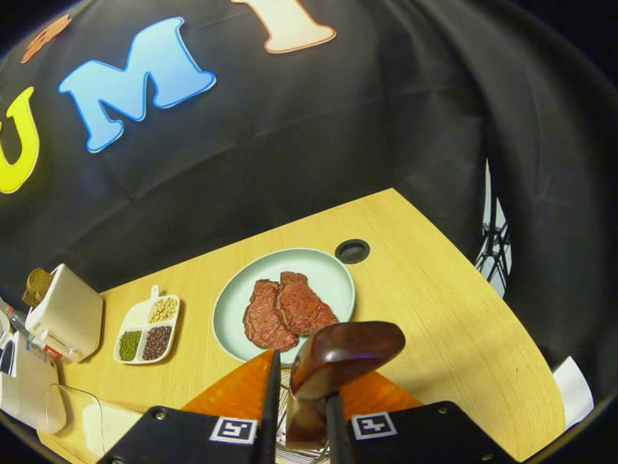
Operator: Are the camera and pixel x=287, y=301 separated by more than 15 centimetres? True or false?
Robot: True
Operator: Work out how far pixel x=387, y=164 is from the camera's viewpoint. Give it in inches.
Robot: 22.3
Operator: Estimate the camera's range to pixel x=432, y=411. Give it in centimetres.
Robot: 6.1
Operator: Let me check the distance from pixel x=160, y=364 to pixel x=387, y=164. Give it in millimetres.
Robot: 647
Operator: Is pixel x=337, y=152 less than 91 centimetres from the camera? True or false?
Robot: True
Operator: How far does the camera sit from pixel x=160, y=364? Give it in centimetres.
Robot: 28.7
